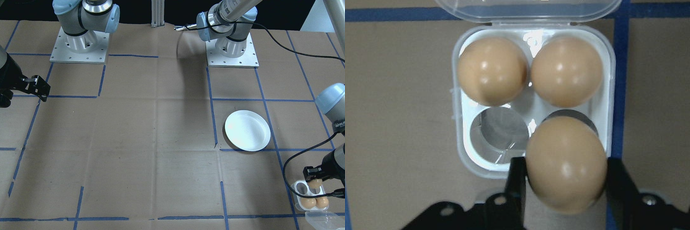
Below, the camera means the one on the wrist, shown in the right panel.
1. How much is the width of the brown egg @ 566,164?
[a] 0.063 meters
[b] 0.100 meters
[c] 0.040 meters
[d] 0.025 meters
[c] 0.040 meters
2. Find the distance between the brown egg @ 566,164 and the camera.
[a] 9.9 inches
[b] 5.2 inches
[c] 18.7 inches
[b] 5.2 inches
